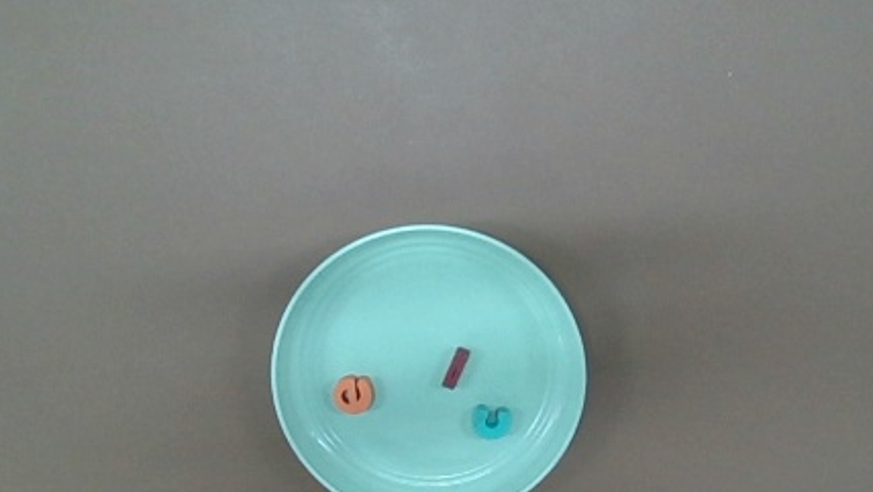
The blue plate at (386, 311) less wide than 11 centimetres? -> No.
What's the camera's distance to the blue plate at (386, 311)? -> 507 millimetres.
